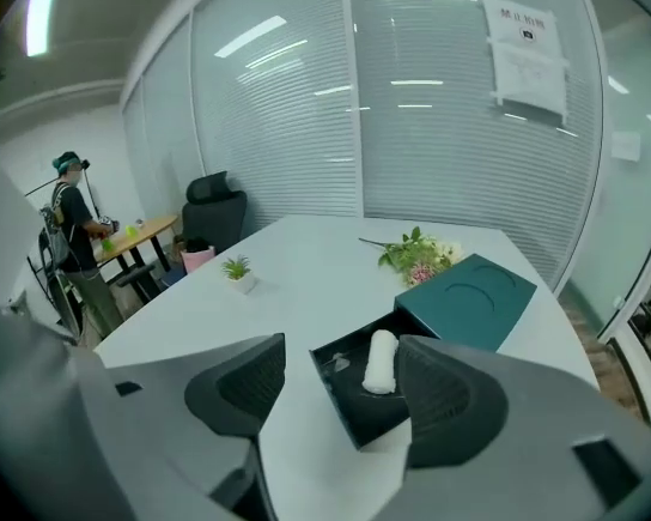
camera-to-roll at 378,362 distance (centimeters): 22
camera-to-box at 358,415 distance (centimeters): 18
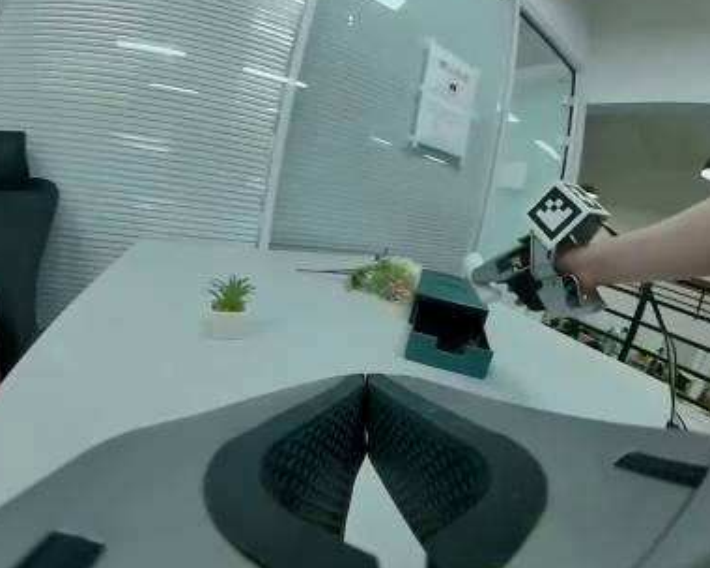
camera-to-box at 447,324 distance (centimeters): 56
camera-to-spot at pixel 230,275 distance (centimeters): 64
